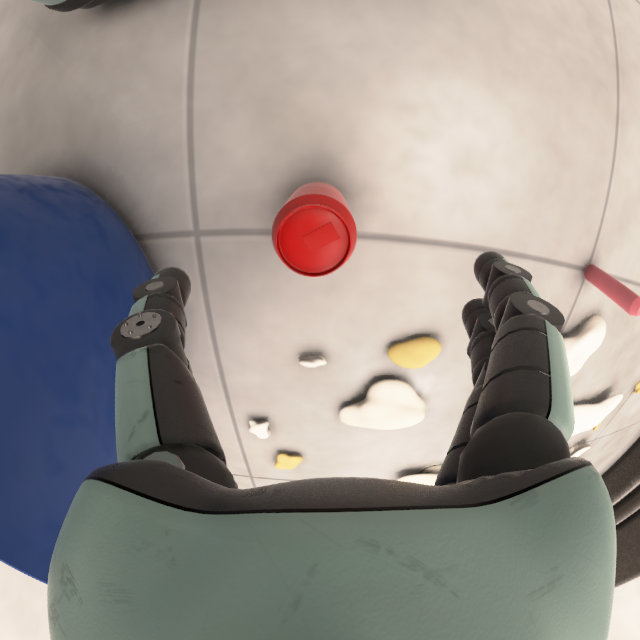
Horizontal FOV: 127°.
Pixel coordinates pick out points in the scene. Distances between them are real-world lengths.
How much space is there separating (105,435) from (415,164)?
39.4cm

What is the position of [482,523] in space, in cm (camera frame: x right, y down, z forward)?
(2.0, 2.5, 2.5)

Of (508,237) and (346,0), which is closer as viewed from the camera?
(346,0)

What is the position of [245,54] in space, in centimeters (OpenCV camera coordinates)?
(-8.0, -28.5, 20.9)

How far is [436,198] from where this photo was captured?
0.297 metres

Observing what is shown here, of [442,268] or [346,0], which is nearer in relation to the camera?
[346,0]

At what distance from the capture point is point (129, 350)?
7.9 cm

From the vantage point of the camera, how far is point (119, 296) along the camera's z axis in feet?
0.793

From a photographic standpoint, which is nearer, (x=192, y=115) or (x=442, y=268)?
(x=192, y=115)

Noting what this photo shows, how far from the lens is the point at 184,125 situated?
25.1 centimetres

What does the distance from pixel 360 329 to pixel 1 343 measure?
0.388m

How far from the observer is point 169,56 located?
19.9cm

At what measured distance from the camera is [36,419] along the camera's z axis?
10.3 centimetres

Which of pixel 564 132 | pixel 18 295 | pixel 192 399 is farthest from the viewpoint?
pixel 564 132

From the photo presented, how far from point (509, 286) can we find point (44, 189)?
39.6cm

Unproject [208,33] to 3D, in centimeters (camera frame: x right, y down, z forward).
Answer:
(-12.4, -31.8, 18.8)

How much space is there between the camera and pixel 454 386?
46.0 centimetres

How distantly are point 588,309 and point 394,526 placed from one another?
0.599 m

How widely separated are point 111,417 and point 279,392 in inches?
12.00

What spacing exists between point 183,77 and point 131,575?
0.386m

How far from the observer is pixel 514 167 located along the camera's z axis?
0.265 m

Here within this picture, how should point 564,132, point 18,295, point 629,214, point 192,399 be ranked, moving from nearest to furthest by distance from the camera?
point 192,399 < point 18,295 < point 564,132 < point 629,214

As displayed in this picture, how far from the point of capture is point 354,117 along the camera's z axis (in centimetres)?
25.2
